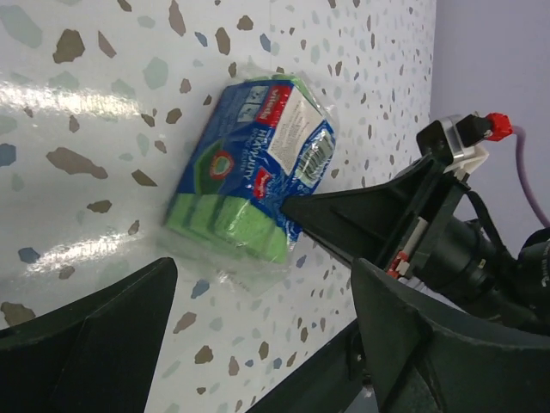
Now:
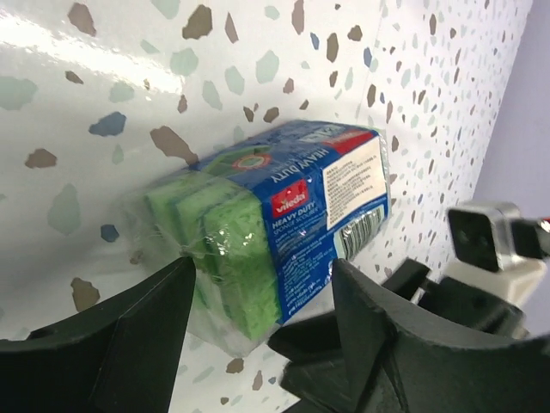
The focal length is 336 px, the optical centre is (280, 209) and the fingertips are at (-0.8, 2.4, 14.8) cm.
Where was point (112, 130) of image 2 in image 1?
[4, 161]
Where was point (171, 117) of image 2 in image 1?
[65, 138]
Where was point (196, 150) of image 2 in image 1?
[100, 163]
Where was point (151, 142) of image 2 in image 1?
[50, 164]
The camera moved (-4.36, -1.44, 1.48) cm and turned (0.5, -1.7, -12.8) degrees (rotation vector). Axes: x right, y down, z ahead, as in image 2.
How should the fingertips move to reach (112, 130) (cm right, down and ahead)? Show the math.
In image 1: (4, 161)
Lens distortion: small
With the camera's turn undone = (4, 161) rotated by (-0.5, 1.7, 12.8) degrees = (37, 108)
Parallax in x = 37 - 112 = -75 px
Pixels from centre = 37 - 280 = -243 px
Depth = (focal length × move right - pixels from centre × move ahead) / parallax = (336 × (-4.36) - (-243) × 1.48) / (-75) = (-1464.96 - (-359.64)) / (-75) = -1105.32 / (-75) = 14.7 cm
Right of the camera = (x - centre x) × depth / focal length = (112 - 280) × 14.7 / 336 = -7.3 cm
Down from the camera = (y - centre y) × depth / focal length = (130 - 209) × 14.7 / 336 = -3.5 cm
From the fingertips = (right, down, depth) - fingertips = (-7.3, -3.5, 14.7) - (-0.8, 2.4, 14.8) = (-6.5, -5.9, -0.1) cm
If I closed now, would that point be between the fingertips? no
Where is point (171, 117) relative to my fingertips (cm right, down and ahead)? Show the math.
In image 1: (65, 138)
Lens distortion: small
With the camera's turn undone = (65, 138) rotated by (-0.5, 1.7, 12.8) degrees = (99, 98)
Parallax in x = 99 - 171 = -72 px
Pixels from centre = 99 - 280 = -181 px
Depth = (focal length × move right - pixels from centre × move ahead) / parallax = (336 × (-4.36) - (-181) × 1.48) / (-72) = (-1464.96 - (-267.88)) / (-72) = -1197.08 / (-72) = 16.6 cm
Right of the camera = (x - centre x) × depth / focal length = (171 - 280) × 16.6 / 336 = -5.4 cm
Down from the camera = (y - centre y) × depth / focal length = (117 - 209) × 16.6 / 336 = -4.5 cm
From the fingertips = (right, down, depth) - fingertips = (-5.4, -4.5, 16.6) - (-0.8, 2.4, 14.8) = (-4.6, -6.9, 1.8) cm
If I closed now, would that point be between the fingertips? no
